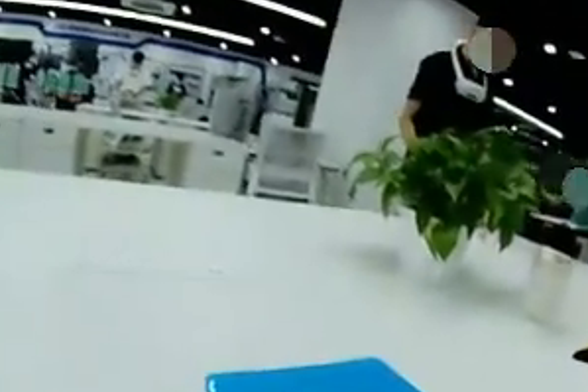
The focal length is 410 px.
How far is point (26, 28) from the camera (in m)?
3.838
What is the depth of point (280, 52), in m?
5.151
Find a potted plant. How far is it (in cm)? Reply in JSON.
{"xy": [465, 186], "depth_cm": 73.7}
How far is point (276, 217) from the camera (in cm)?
106.3
